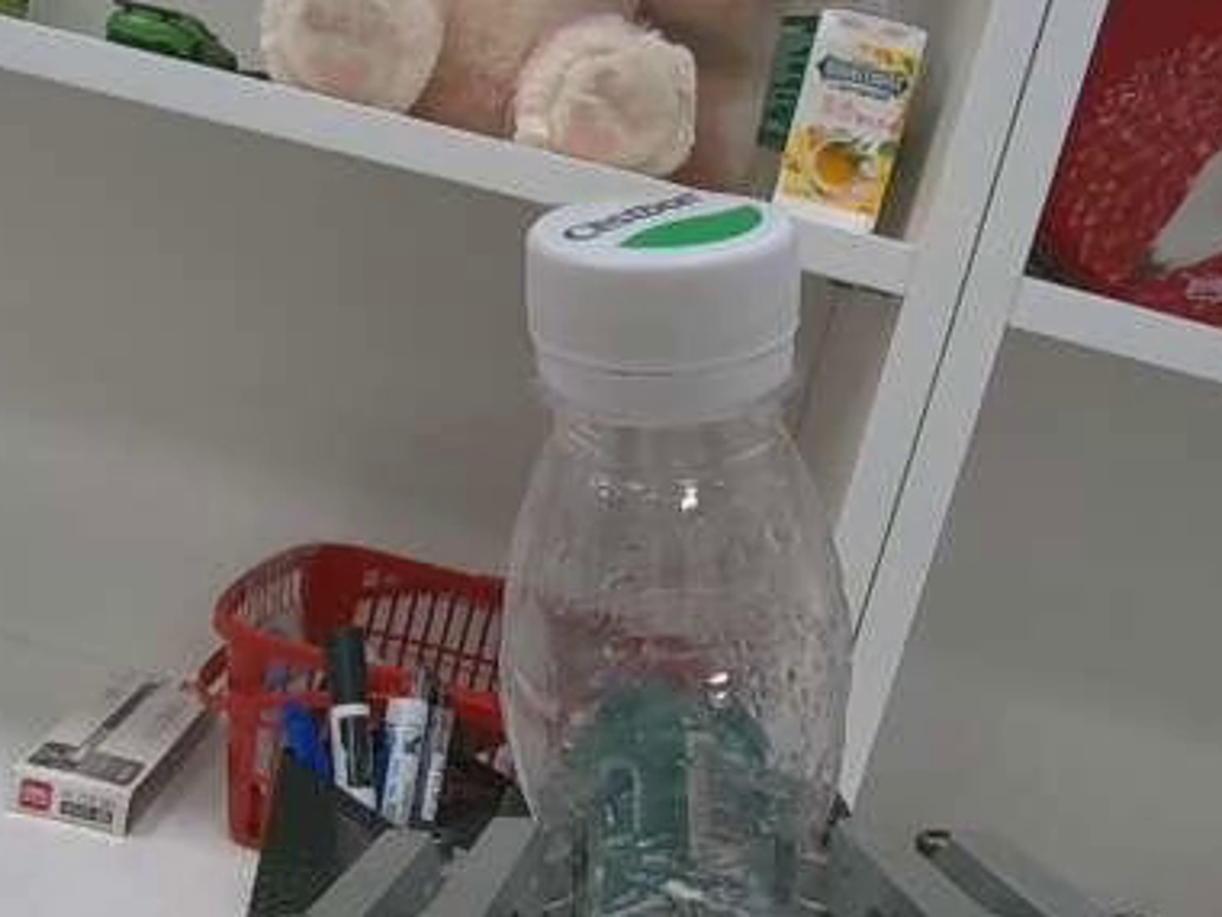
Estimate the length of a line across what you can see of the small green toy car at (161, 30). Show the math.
Physical size ~ 4.9 cm
Edges: (106, 17), (225, 47)
Size in pixels = sqrt((225 - 106)**2 + (47 - 17)**2) = 123 px
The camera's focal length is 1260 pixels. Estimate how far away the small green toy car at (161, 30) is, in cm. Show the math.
Distance = focal length * physical size / size in pixels = 1260 * 4.9 / 123 = 50.2 cm
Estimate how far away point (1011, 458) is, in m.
0.675
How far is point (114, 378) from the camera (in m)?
0.700
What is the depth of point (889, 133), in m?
0.463
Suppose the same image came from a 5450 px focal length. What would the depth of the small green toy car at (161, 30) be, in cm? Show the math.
Distance = focal length * physical size / size in pixels = 5450 * 4.9 / 123 = 217.1 cm
